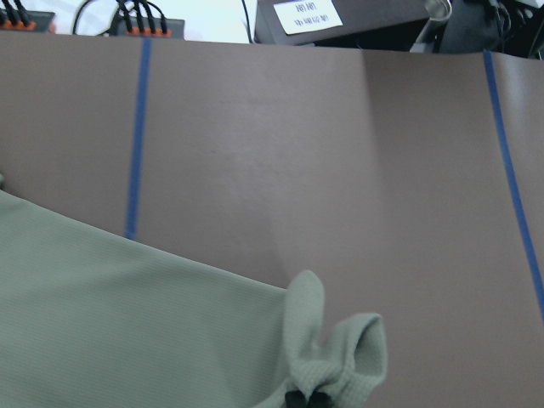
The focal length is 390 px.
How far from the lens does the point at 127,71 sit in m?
0.421

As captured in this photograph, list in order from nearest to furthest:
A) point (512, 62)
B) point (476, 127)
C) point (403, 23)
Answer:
point (476, 127) → point (512, 62) → point (403, 23)

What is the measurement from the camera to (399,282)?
0.379 m

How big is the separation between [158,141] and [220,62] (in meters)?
0.118

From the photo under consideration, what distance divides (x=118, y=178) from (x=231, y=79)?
6.35 inches

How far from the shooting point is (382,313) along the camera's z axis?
1.205ft

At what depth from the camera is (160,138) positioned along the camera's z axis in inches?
15.72

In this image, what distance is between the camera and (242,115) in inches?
16.51

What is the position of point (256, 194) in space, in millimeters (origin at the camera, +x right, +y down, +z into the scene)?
(-17, -9, 392)

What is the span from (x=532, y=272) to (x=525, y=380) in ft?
0.345

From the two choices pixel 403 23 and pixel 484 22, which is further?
pixel 484 22

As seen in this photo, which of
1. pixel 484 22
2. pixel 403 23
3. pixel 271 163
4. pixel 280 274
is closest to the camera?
pixel 280 274

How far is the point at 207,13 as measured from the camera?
0.588 meters

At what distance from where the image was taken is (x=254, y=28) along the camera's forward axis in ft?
1.843

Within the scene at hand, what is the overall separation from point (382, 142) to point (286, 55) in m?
0.148

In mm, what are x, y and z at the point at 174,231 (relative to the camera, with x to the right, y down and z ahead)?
(-93, 27, 370)

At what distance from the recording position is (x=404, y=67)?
0.466 meters

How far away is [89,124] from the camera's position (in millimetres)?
396

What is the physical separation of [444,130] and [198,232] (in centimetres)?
29.4

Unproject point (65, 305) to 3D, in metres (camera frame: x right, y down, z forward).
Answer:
(-0.179, 0.088, 0.337)

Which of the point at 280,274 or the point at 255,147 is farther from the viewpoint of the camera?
the point at 255,147

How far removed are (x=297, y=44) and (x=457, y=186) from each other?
0.857 feet

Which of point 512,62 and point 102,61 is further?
point 512,62
